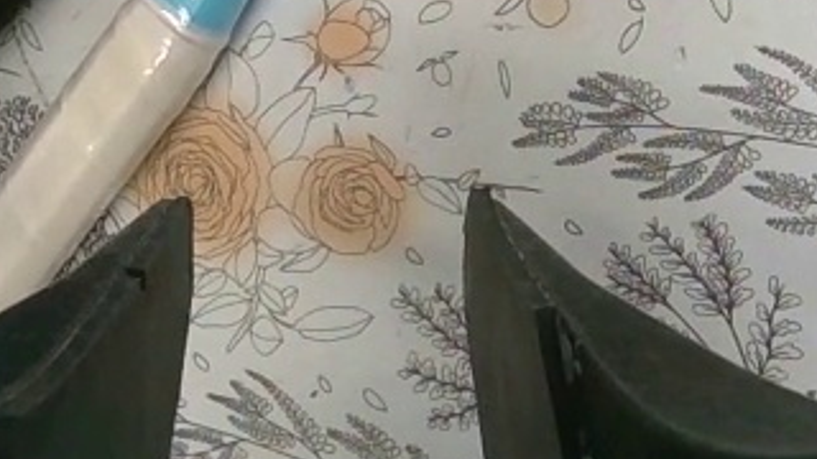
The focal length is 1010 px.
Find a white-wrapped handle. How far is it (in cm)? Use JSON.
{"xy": [139, 77], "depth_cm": 23.3}
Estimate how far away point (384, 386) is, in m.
0.238
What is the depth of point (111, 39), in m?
0.235
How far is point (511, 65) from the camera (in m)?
0.222
